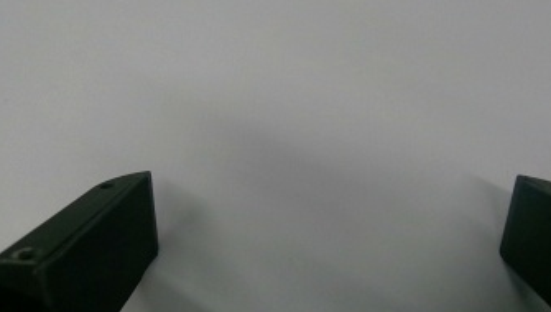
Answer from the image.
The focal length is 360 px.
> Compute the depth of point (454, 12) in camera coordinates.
0.135 m.
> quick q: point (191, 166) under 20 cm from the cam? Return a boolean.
True
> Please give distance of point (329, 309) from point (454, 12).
0.119 m.
